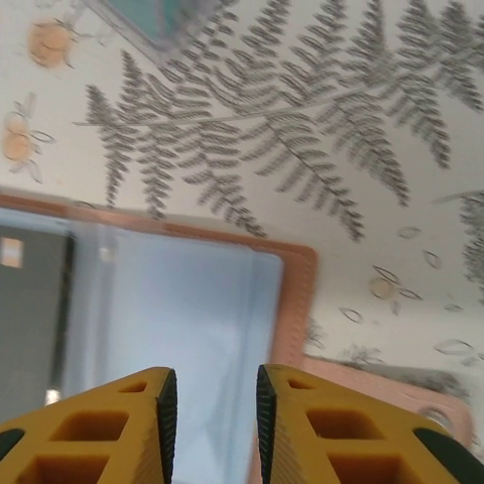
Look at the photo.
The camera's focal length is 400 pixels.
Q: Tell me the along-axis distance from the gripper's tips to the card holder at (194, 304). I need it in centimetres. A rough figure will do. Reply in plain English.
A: For the fingertips to be even with the card holder at (194, 304), the arm must advance 6 centimetres.
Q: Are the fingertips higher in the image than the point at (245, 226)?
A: No.
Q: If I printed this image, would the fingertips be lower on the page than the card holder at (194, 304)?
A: Yes.
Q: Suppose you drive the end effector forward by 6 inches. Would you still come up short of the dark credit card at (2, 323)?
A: No.
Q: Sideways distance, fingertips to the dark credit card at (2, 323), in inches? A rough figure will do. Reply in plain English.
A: The TCP must translate sideways to align with the dark credit card at (2, 323), by 3 inches left.
